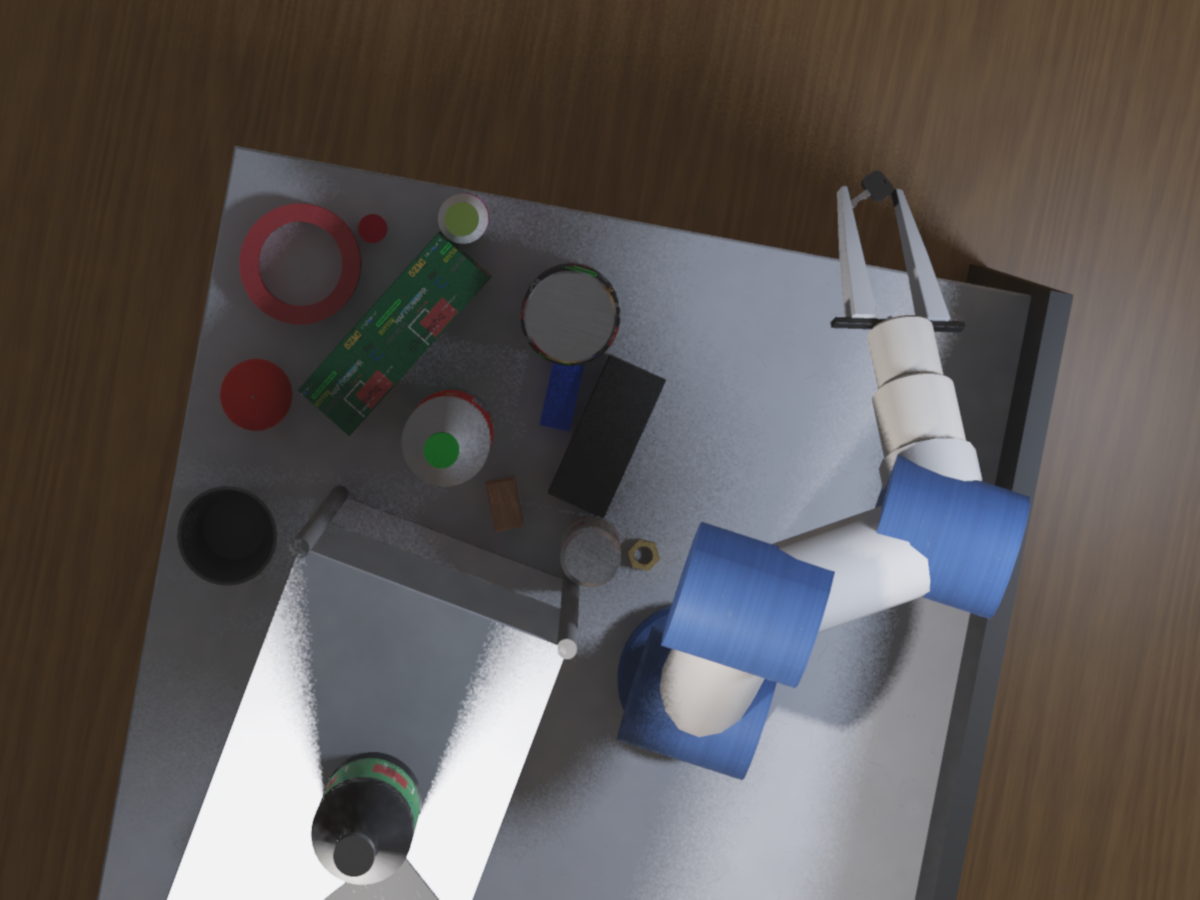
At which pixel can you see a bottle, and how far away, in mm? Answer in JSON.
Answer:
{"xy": [463, 218], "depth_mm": 4247}

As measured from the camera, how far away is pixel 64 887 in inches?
203.58

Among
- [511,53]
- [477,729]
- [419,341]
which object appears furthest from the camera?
[511,53]

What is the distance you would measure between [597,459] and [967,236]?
90.7 cm

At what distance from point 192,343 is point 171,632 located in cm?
79.2

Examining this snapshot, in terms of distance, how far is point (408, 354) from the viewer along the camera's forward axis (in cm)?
428.3

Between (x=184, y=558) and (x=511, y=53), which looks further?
(x=511, y=53)

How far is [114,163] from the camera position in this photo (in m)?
5.123

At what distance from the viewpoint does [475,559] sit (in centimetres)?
437.4

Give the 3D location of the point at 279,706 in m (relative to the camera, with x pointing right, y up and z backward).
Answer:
(-0.250, -0.200, -3.802)

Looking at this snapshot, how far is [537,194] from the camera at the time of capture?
5125 mm

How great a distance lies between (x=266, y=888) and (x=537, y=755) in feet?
2.057

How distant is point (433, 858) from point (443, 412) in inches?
19.80

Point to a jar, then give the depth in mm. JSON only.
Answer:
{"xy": [570, 314], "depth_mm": 4236}

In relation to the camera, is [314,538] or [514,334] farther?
[514,334]

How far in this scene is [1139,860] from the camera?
203.51 inches

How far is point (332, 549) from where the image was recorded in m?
4.084

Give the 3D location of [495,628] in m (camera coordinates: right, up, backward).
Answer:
(-0.081, -0.139, -3.799)

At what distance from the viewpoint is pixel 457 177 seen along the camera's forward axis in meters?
5.124
